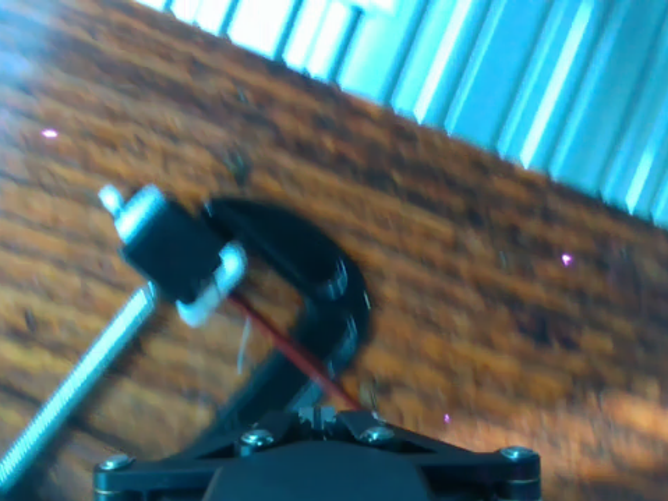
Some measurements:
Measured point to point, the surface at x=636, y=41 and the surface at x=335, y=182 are 0.21 m apart.
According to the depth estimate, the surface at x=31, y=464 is 0.41 m from the camera.
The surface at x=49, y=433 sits 0.41 m from the camera.
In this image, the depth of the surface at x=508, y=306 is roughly 0.41 m.
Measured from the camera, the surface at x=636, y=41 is 0.41 m away.
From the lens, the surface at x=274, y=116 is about 0.41 m away.
